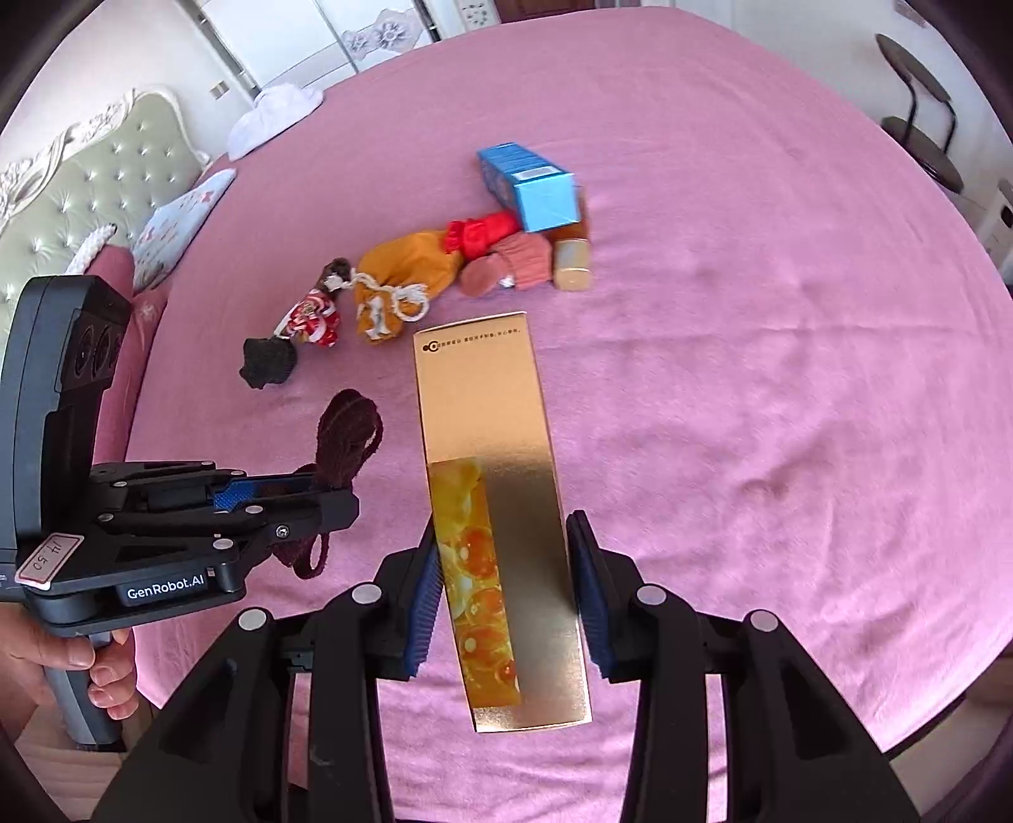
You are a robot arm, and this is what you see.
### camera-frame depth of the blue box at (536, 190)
around 0.260 meters

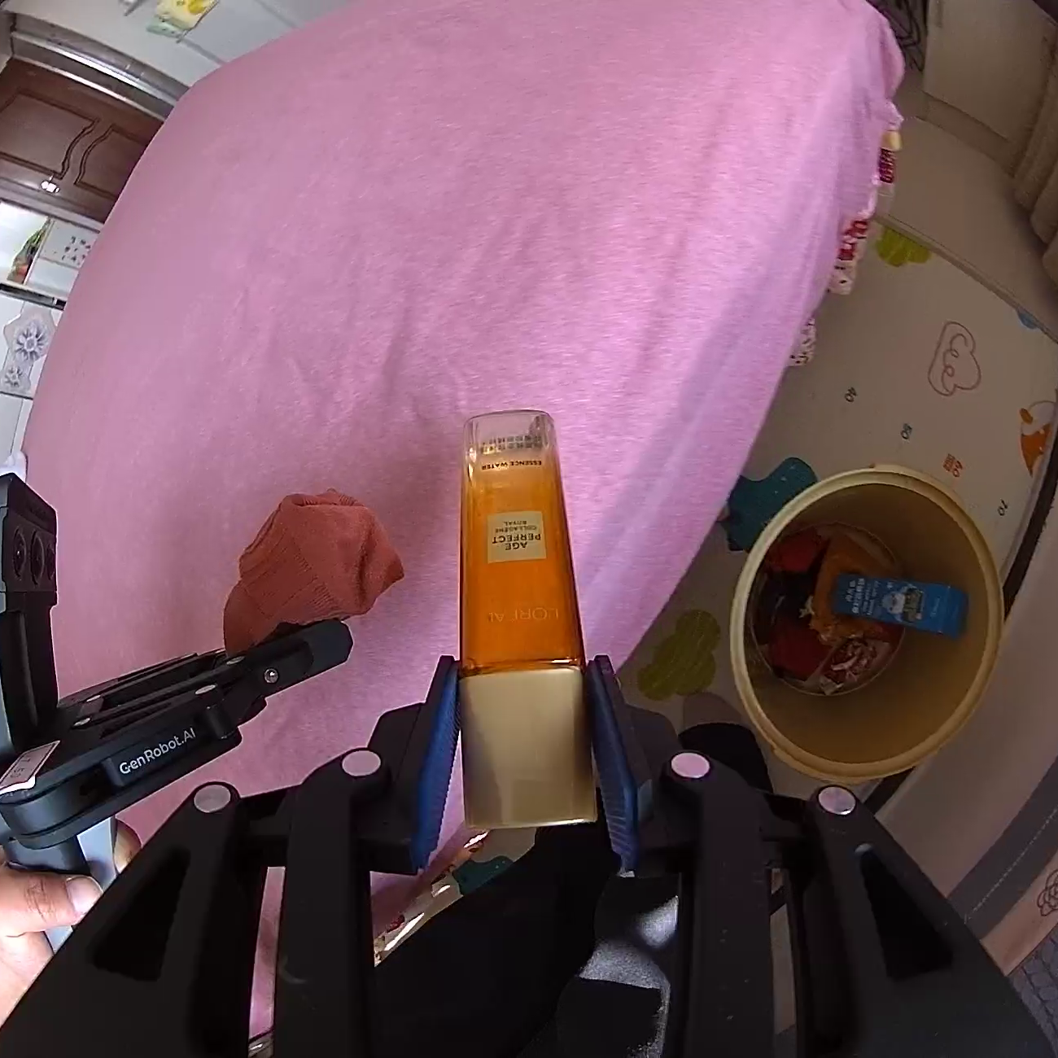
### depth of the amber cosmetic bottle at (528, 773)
around 0.106 meters

